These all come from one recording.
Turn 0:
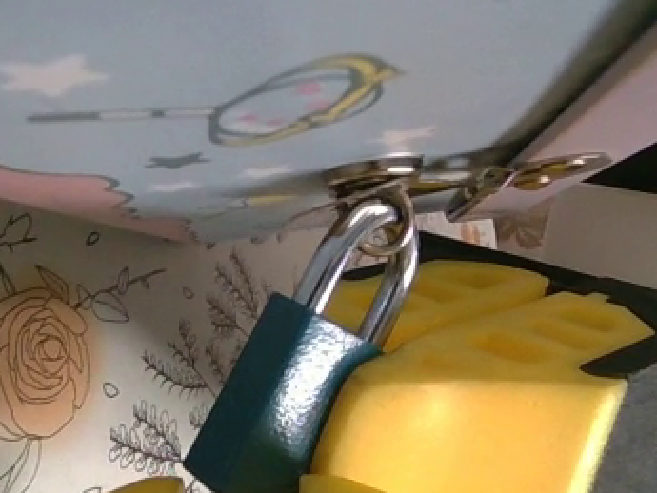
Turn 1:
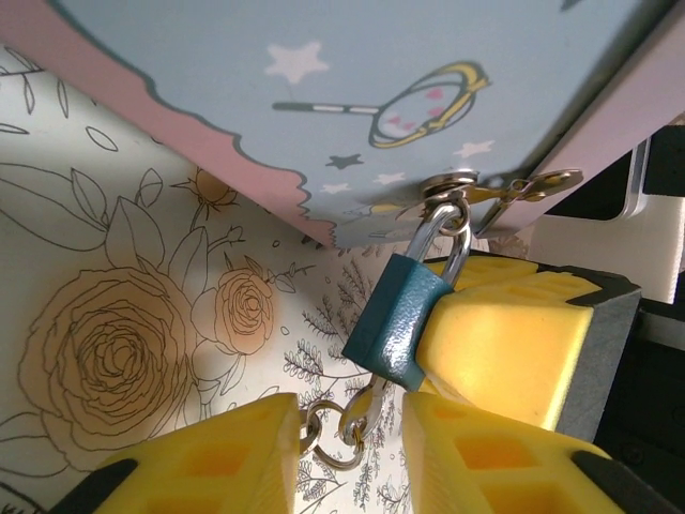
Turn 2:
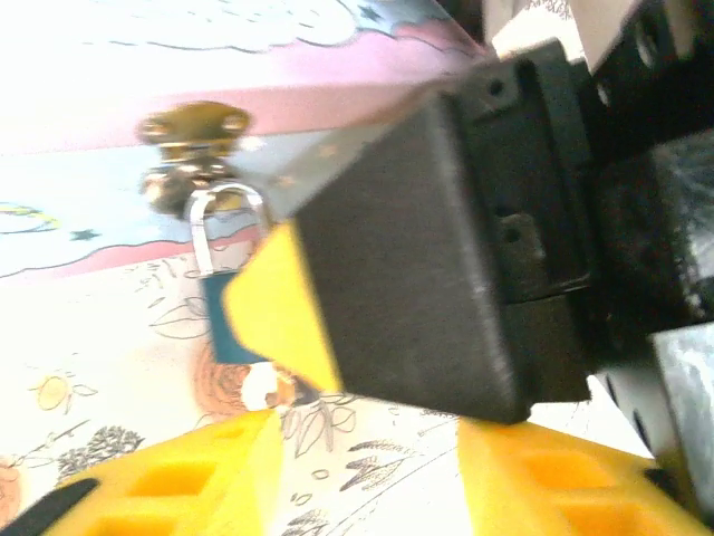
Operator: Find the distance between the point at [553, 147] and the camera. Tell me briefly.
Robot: Around 7.0 cm.
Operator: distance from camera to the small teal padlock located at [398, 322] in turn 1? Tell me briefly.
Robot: Close to 9.0 cm.
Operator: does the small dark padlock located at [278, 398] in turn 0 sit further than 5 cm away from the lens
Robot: Yes
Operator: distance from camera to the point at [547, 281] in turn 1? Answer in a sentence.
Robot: I'd estimate 11.8 cm.
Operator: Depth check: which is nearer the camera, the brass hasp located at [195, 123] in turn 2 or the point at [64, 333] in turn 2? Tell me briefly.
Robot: The brass hasp located at [195, 123] in turn 2, I think.
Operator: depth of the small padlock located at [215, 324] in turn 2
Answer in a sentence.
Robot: It's 11.1 cm away.
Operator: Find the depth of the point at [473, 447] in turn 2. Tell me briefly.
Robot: Estimated at 8.1 cm.
